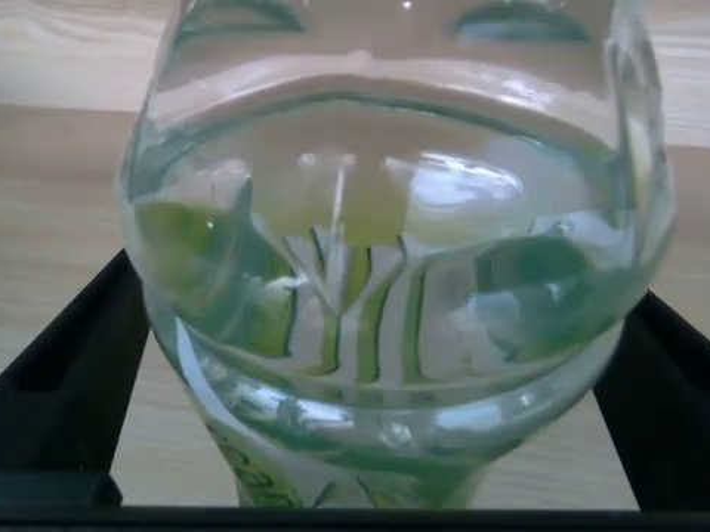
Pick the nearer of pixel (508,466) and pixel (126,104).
pixel (508,466)
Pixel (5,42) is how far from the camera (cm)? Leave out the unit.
44.0
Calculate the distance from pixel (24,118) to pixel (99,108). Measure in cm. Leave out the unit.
7.3
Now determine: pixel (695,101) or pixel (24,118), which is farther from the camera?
pixel (24,118)
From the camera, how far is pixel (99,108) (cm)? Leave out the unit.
46.6
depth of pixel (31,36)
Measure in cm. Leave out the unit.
43.2
